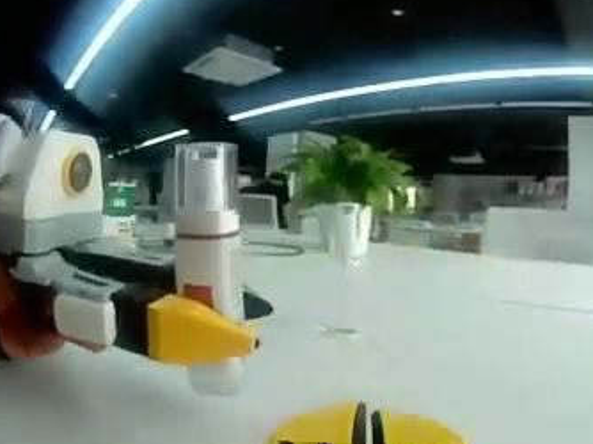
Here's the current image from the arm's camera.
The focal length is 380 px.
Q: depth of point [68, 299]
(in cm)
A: Roughly 14.7 centimetres.
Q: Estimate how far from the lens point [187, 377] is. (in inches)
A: Close to 9.3 inches.
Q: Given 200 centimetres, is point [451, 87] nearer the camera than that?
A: nope
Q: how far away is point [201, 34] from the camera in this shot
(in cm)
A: It's roughly 333.2 centimetres from the lens.
